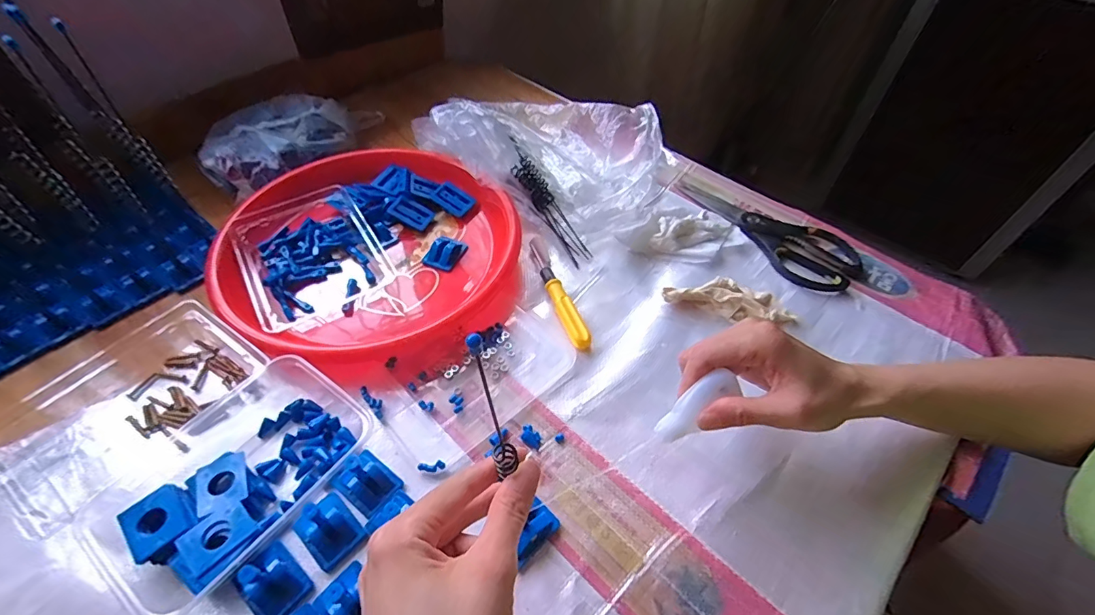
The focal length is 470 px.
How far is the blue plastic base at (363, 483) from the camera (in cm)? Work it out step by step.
Edge pixels: (344, 463), (386, 500)
Actual size across the line of sight ≈ 4.1 cm
Size in the image = √((386 − 344)² + (500 − 463)²) = 56 px
Depth = focal length × actual size / size in the image = 470 × 4.1 / 56 = 34.4 cm
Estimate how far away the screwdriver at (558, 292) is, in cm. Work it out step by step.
Edge pixels: (529, 242), (588, 352)
Actual size across the line of sight ≈ 12.5 cm
Size in the image = √((588 − 529)² + (352 − 242)²) = 125 px
Depth = focal length × actual size / size in the image = 470 × 12.5 / 125 = 47.0 cm
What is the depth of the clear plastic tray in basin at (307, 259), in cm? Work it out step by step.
Edge pixels: (239, 270), (399, 241)
Actual size across the line of sight ≈ 16.5 cm
Size in the image = √((399 − 239)² + (270 − 241)²) = 163 px
Depth = focal length × actual size / size in the image = 470 × 16.5 / 163 = 47.6 cm
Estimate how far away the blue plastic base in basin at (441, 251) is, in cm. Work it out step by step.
Edge pixels: (454, 239), (434, 269)
Actual size across the line of sight ≈ 3.8 cm
Size in the image = √((454 − 434)² + (269 − 239)²) = 36 px
Depth = focal length × actual size / size in the image = 470 × 3.8 / 36 = 49.6 cm
